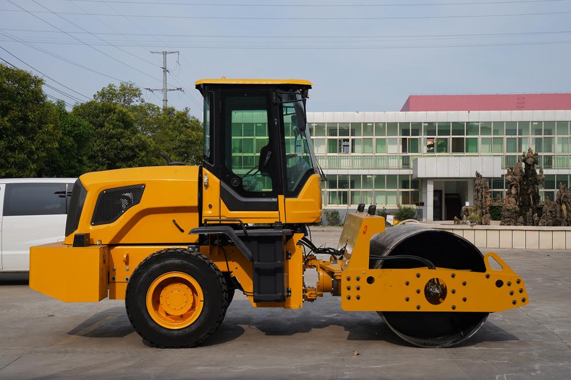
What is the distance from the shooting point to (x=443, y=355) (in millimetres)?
6676

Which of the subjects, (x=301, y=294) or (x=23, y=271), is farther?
(x=23, y=271)

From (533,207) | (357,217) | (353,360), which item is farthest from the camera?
(533,207)

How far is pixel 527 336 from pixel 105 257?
5.24m

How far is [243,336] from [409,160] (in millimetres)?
38051

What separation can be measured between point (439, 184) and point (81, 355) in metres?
40.0

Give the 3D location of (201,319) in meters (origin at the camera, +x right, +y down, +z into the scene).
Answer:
(-0.95, 1.46, 6.86)

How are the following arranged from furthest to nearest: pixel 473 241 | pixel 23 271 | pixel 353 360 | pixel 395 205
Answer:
pixel 395 205, pixel 473 241, pixel 23 271, pixel 353 360

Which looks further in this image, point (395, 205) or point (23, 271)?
point (395, 205)

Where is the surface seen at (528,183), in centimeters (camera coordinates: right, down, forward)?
(1011, -27, 2541)

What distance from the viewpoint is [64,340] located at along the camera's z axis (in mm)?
7402

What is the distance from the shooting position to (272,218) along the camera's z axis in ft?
23.6

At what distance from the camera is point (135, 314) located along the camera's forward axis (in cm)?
685

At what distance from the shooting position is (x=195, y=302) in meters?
6.97

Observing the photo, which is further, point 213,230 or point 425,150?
point 425,150

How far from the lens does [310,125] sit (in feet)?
144

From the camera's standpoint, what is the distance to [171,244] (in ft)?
24.2

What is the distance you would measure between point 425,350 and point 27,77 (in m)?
21.1

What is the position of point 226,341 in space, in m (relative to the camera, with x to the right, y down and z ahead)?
(-0.71, 1.82, 7.33)

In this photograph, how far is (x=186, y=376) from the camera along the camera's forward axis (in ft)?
19.0

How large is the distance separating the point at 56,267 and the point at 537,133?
1673 inches

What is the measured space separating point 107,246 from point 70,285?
621 millimetres

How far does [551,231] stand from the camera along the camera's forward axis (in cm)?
2080
